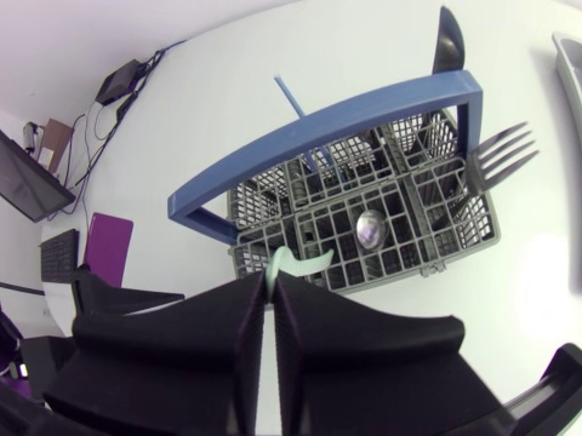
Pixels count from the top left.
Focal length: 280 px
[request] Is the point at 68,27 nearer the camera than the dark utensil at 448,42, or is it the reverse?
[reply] the dark utensil at 448,42
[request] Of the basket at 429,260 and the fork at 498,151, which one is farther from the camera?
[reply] the basket
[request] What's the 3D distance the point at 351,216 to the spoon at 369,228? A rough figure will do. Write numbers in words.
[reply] three centimetres
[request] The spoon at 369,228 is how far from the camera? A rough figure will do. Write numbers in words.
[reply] eighteen centimetres
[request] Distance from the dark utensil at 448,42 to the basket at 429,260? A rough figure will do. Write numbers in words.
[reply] fourteen centimetres
